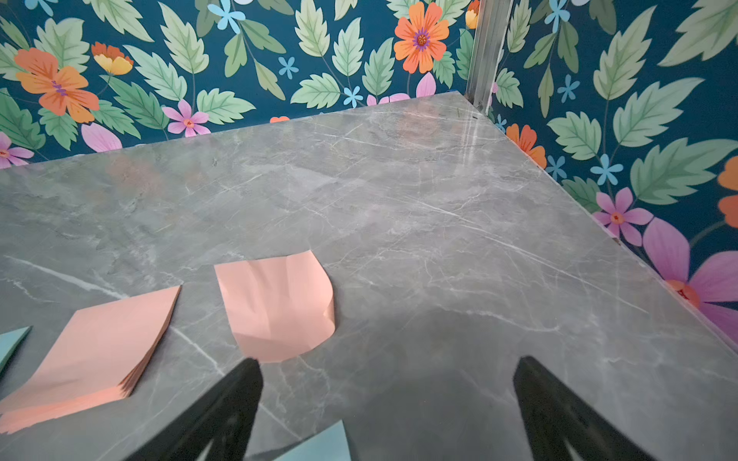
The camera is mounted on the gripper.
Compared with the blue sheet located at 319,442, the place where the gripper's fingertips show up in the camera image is higher.
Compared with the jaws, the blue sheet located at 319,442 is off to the left.
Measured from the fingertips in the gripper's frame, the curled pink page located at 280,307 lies 0.073 meters to the left, 0.043 meters down and 0.077 meters forward.
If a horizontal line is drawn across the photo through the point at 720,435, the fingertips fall above it.
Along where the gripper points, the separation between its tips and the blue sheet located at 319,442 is 0.016 meters.
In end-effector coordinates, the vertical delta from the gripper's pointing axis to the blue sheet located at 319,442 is 0.080 meters down.
